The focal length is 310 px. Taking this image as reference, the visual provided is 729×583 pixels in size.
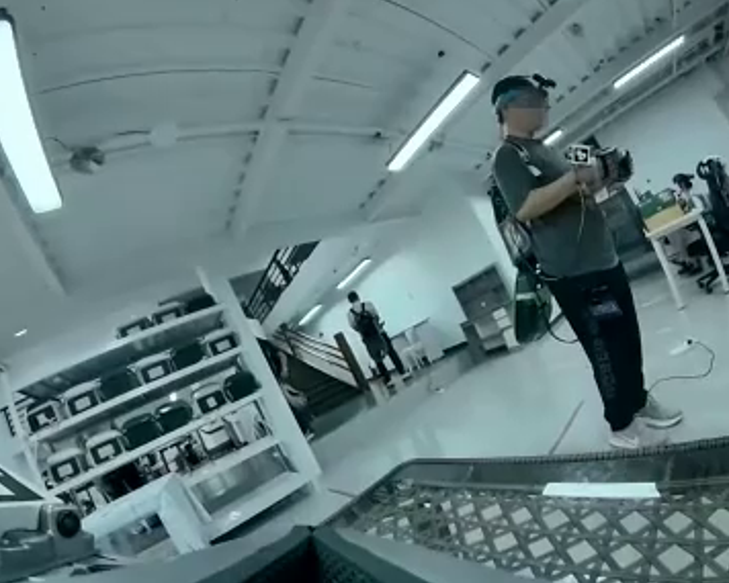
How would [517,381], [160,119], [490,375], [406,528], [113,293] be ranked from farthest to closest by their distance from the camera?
1. [490,375]
2. [517,381]
3. [113,293]
4. [160,119]
5. [406,528]

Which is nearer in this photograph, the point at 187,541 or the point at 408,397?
the point at 187,541

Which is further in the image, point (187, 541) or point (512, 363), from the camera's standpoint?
point (512, 363)

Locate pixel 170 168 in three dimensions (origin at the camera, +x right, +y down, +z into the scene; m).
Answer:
(-1.546, -1.111, 2.297)

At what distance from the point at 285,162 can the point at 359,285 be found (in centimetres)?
336.3

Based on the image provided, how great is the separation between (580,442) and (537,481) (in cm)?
153.0

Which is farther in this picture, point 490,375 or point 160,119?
point 490,375

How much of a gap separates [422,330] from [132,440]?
15.064ft

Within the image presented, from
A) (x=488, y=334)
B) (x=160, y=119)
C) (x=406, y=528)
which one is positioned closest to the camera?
(x=406, y=528)

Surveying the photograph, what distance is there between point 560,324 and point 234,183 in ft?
16.959

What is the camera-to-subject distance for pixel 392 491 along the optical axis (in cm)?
47.0

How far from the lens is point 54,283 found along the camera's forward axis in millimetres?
2013

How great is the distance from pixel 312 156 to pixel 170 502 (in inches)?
129.40

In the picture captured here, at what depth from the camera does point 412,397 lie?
13.631 ft

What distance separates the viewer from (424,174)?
4808mm

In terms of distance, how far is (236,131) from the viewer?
2396 millimetres

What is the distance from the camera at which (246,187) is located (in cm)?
295.5

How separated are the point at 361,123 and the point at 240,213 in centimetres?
154.8

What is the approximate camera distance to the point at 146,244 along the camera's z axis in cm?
282.2

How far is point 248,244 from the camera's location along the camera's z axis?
3643mm

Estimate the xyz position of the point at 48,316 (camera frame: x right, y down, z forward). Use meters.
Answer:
(-3.111, 0.033, 2.152)

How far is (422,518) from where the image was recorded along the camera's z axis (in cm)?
36.3

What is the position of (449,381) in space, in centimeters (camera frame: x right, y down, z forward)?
(134.1, 133.8, 460.9)
